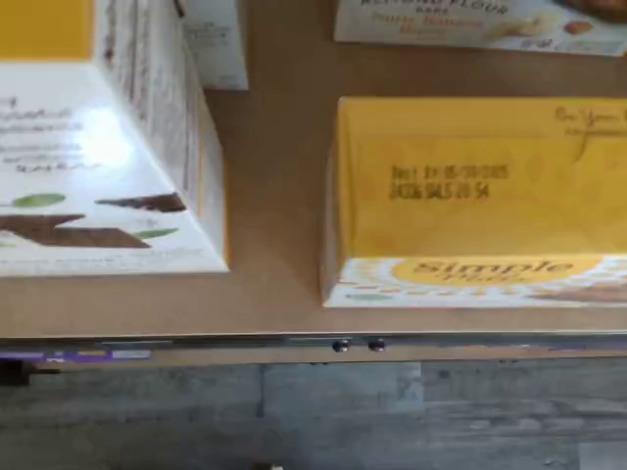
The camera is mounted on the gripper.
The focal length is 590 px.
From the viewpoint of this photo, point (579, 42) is 12.3 in away.
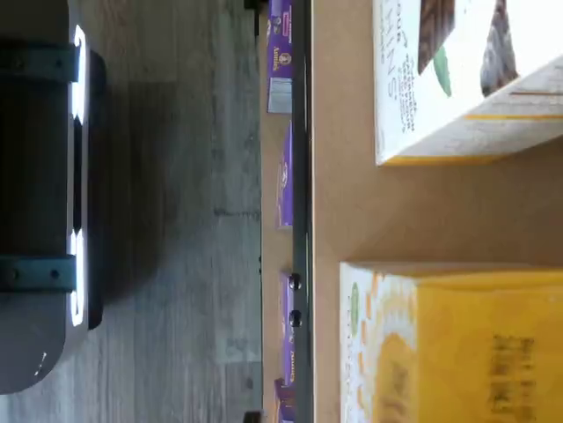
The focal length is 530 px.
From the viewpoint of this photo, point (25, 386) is 24.1 in away.
